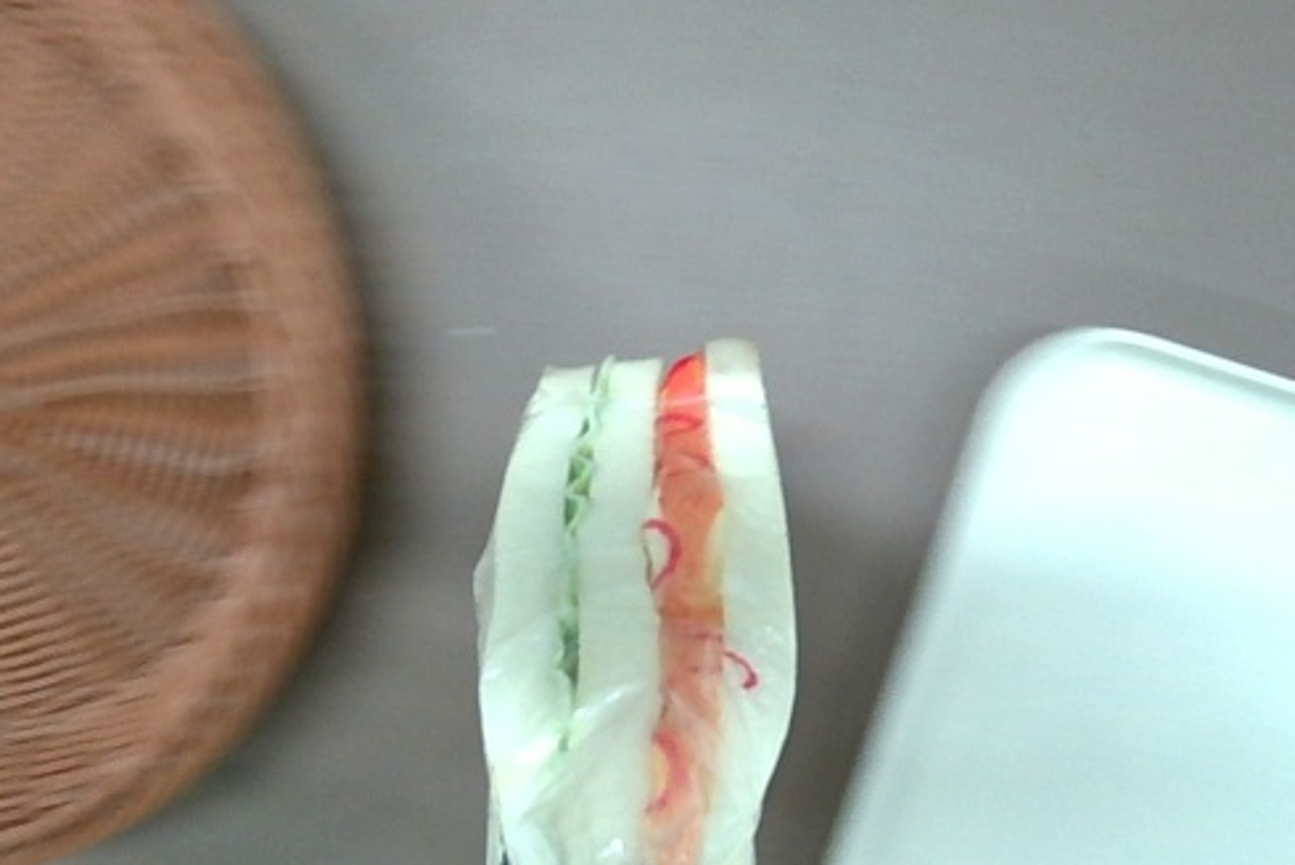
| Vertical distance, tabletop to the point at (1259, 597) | 0.0 cm. |
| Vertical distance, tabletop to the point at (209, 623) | 2.4 cm. |
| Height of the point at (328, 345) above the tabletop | 4.8 cm. |
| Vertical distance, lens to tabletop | 31.3 cm. |
